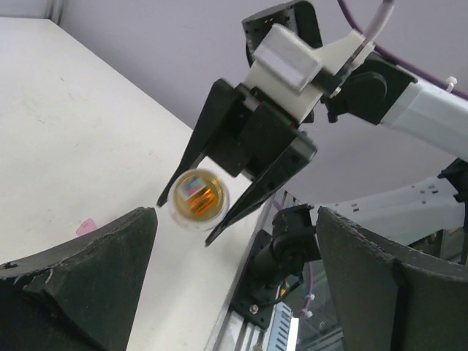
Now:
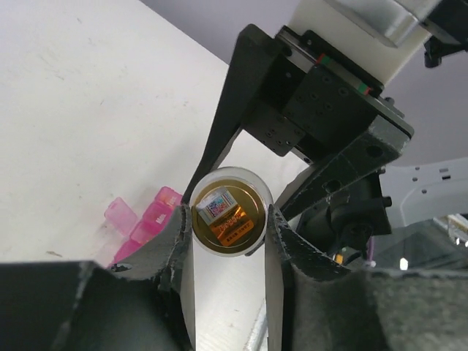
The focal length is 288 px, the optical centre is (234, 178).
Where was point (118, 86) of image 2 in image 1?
[92, 133]
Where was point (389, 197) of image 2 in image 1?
[317, 225]
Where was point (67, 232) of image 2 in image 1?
[35, 250]
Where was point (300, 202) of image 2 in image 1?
[245, 200]
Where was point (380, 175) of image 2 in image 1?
[310, 210]
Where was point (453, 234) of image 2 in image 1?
hidden
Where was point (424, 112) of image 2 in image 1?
[346, 172]
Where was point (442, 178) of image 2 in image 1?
[353, 210]
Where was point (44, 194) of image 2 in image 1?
[16, 216]
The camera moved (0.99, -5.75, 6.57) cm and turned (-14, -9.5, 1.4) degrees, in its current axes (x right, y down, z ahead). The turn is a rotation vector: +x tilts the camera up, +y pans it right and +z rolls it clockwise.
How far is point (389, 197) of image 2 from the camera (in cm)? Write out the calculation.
Match in image 1: (317, 225)
Lens distortion: small
Without the rotation = (317, 225) rotated by (14, 9.5, -1.4) degrees = (371, 152)
Disparity in y = 152 − 197 = -45 px
Pixels from centre = 152 − 178 = -26 px
Depth = (focal length × move down − pixels from centre × move ahead) / disparity = (288 × (-5.75) − (-26) × 6.57) / (-45) = (-1656 − (-170.82)) / (-45) = -1485.18 / (-45) = 33.0 cm
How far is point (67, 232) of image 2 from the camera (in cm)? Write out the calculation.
Match in image 1: (35, 250)
Lens distortion: small
Without the rotation = (35, 250) rotated by (14, 9.5, -1.4) degrees = (104, 179)
Disparity in y = 179 − 232 = -53 px
Pixels from centre = 179 − 178 = 1 px
Depth = (focal length × move down − pixels from centre × move ahead) / disparity = (288 × (-5.75) − 1 × 6.57) / (-53) = (-1656 − 6.57) / (-53) = -1662.57 / (-53) = 31.4 cm
